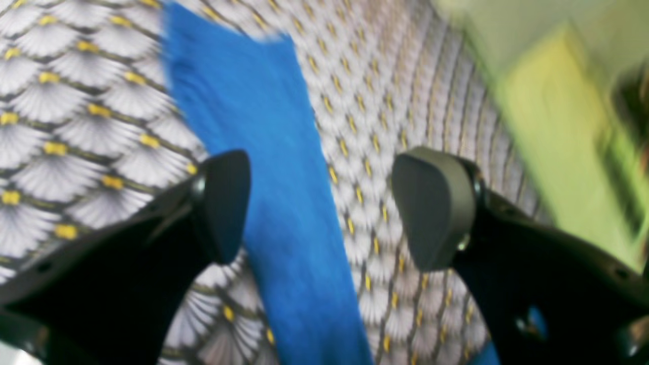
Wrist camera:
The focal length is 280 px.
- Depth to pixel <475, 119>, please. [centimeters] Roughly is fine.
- 35 centimeters.
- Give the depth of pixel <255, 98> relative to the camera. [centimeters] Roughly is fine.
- 19 centimeters.
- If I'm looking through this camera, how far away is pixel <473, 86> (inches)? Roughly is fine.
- 15 inches.
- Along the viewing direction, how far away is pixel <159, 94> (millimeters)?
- 163 millimeters.
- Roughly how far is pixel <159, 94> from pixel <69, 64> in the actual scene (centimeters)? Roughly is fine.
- 4 centimeters.
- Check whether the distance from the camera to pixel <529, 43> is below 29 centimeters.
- No.
